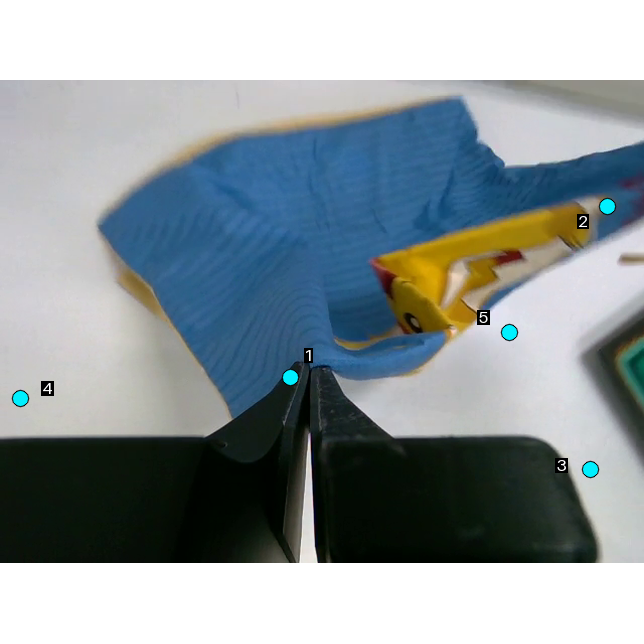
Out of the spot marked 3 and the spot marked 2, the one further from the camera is the spot marked 3.
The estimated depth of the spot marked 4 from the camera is 13.4 inches.
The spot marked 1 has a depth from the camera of 4.9 inches.
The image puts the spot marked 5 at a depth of 17.9 inches.
